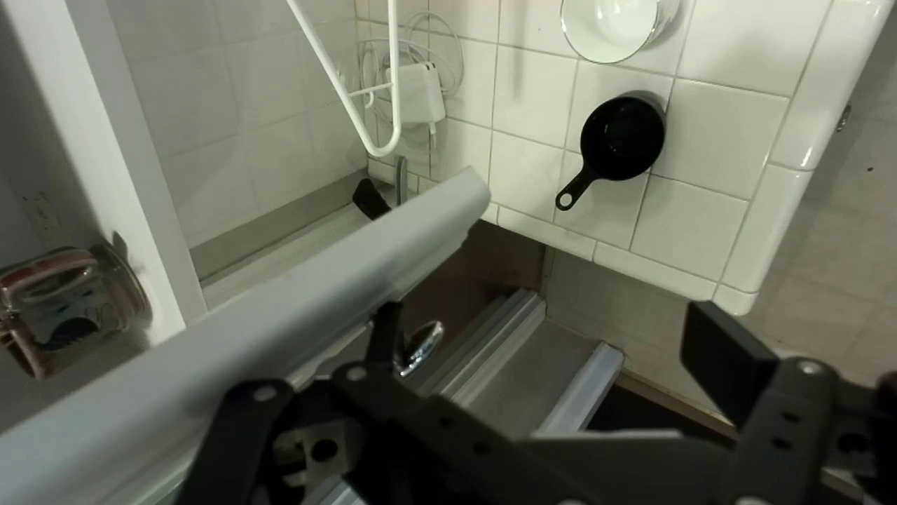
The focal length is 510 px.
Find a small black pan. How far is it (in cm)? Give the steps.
Pixel: (624, 130)
Edge pixels: (589, 116), (620, 180)
Size in pixels = sqrt((620 - 589)^2 + (180 - 116)^2) = 71 px
Real size ≈ 8.1 cm
Distance from the camera = focal length * real size / size in pixels = 510 * 8.1 / 71 = 58.2 cm
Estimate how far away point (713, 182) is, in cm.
57.6
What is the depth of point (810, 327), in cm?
157.3
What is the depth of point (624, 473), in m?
0.09
